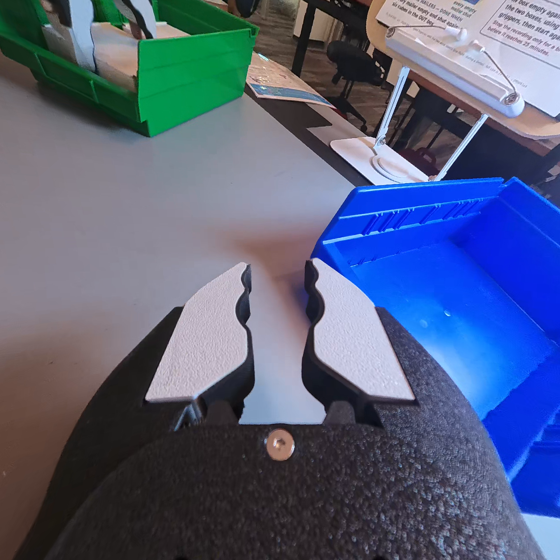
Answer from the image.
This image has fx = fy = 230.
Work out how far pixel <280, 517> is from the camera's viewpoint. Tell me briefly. Close to 1.6 inches.
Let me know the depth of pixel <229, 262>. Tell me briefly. Roughly 9.5 inches from the viewpoint.
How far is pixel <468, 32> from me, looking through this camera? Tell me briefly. 11.5 inches.
